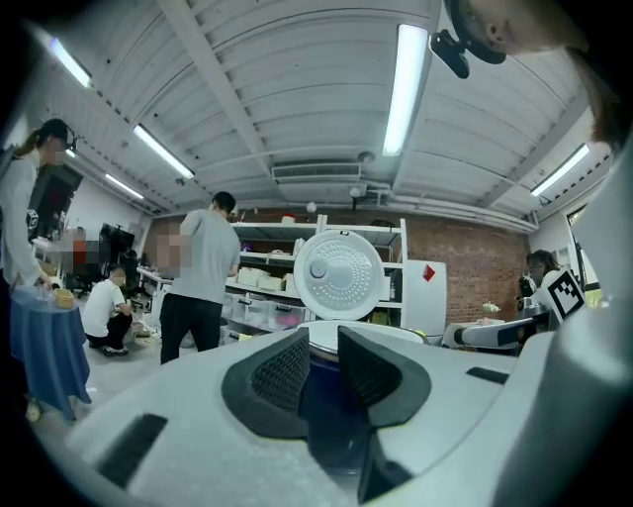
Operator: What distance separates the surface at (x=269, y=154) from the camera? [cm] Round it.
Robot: In camera coordinates, the surface at (x=269, y=154) has a depth of 190 centimeters.
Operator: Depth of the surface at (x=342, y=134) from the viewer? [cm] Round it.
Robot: The distance between the lens and the surface at (x=342, y=134) is 151 centimeters.
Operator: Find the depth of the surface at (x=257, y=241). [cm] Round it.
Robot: From where the picture was taken, the surface at (x=257, y=241) is about 250 centimeters away.
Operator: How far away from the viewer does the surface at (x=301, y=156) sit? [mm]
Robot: The z-distance from the camera to the surface at (x=301, y=156) is 1929 millimeters.
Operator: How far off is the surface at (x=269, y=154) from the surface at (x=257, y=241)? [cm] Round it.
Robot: The actual distance between the surface at (x=257, y=241) and the surface at (x=269, y=154) is close to 142 centimeters.
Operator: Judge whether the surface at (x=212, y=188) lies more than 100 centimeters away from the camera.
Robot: yes
